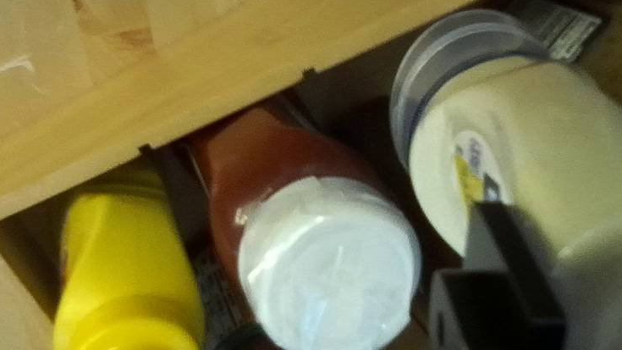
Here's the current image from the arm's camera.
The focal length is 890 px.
Tapping the pale cream jar on its left side as the camera sees it: will that move the pale cream jar away from the yellow bottle at pixel <128, 317>?

yes

Suppose the red bottle at pixel <279, 172> and the pale cream jar trade spots. Would the red bottle at pixel <279, 172> then be the one farther left in the image?

no

Sorting items by how far they are from the camera, farthest first, does the red bottle at pixel <279, 172> come after the pale cream jar?

no

Explaining to a person looking back at the camera: is the red bottle at pixel <279, 172> on their left or right relative to the yellow bottle at pixel <128, 317>?

left

